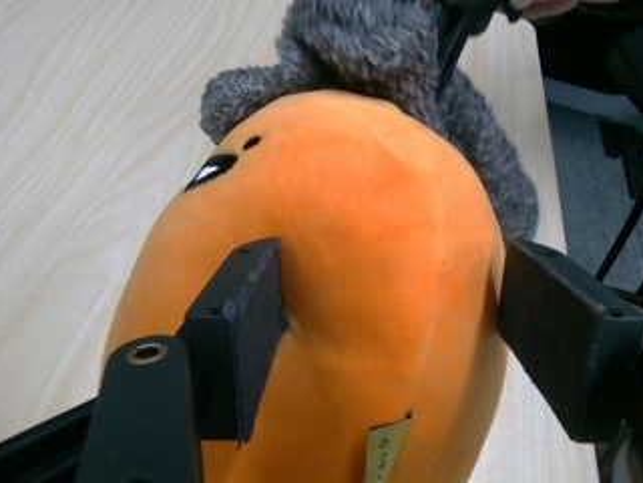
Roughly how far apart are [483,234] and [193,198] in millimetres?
67

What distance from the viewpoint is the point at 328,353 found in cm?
8.3

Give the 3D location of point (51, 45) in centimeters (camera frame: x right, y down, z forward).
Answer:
(-20.1, -14.7, 34.0)

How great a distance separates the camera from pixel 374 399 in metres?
0.079

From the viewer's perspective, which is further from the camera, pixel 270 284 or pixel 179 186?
pixel 179 186

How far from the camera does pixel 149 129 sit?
0.286 m

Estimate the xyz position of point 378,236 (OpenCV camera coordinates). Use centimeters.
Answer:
(1.1, -0.1, 8.2)

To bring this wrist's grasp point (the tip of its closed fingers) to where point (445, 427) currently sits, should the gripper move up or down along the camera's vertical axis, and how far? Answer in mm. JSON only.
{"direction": "down", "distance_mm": 28}

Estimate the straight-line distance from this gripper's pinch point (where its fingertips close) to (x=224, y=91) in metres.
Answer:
0.086

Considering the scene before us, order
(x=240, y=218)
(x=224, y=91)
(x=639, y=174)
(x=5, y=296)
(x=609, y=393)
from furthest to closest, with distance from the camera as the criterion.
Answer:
(x=639, y=174) → (x=5, y=296) → (x=224, y=91) → (x=240, y=218) → (x=609, y=393)

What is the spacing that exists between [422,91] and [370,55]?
2.0 cm

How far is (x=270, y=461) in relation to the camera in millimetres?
85

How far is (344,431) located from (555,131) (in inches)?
58.05

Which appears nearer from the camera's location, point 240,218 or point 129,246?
point 240,218

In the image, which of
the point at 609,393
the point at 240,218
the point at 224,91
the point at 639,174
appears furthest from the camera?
the point at 639,174

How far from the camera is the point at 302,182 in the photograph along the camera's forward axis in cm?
8.9

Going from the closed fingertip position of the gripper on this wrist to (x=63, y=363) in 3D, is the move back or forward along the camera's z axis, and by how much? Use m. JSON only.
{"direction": "forward", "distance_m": 0.084}

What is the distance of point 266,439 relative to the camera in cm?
8.5

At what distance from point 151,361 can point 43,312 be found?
18.1 centimetres

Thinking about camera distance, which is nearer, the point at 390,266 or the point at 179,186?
the point at 390,266

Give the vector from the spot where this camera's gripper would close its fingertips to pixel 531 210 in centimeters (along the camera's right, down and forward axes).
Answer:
(7.2, -2.1, 6.8)

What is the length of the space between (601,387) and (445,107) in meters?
0.118

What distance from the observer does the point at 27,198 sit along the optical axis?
25.1 centimetres

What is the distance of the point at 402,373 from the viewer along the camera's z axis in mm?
78

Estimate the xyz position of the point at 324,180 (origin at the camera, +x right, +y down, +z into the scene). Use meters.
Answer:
(0.001, -0.012, 0.088)

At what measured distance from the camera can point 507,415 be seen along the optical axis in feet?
0.596

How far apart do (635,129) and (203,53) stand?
56.95 inches
